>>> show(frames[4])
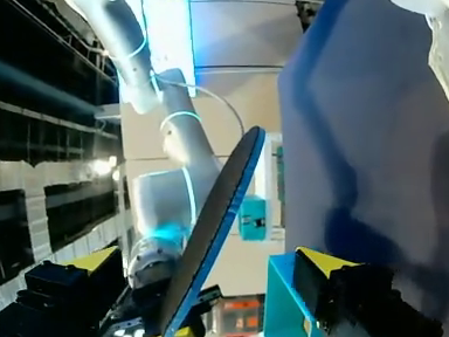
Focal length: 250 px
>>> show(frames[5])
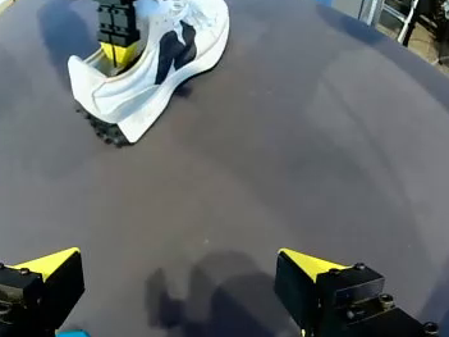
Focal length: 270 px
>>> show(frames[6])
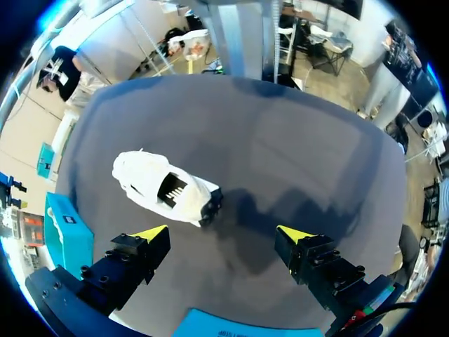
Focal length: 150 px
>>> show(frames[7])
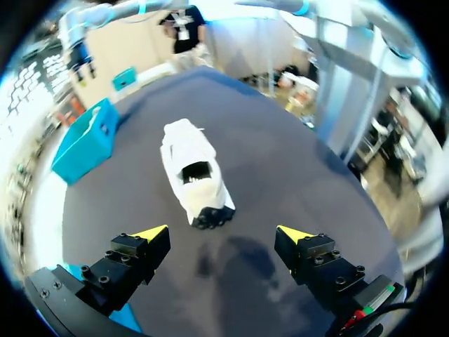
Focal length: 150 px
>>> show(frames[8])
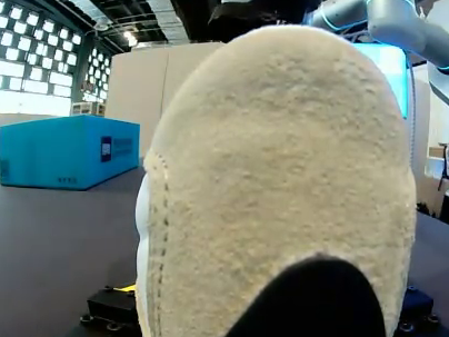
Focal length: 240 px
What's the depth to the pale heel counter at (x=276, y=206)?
0.04m
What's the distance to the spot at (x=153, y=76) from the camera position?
2.38m
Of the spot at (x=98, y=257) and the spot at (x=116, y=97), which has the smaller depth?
the spot at (x=98, y=257)
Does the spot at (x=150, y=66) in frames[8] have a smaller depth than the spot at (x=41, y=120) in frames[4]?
yep
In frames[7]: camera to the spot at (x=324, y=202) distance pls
0.27m
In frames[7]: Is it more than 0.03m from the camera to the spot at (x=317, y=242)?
yep
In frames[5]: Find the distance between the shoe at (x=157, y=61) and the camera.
0.29m
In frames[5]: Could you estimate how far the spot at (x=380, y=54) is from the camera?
0.37m
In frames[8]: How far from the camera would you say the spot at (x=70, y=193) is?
0.37m
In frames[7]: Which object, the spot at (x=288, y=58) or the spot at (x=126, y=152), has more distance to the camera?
the spot at (x=288, y=58)
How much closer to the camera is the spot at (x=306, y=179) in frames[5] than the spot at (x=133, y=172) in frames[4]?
1.95m
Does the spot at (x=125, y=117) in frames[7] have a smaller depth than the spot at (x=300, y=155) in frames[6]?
nope
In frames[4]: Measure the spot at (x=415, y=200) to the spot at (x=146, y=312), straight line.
0.38m
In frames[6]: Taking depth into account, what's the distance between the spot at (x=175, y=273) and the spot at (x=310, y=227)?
0.32m
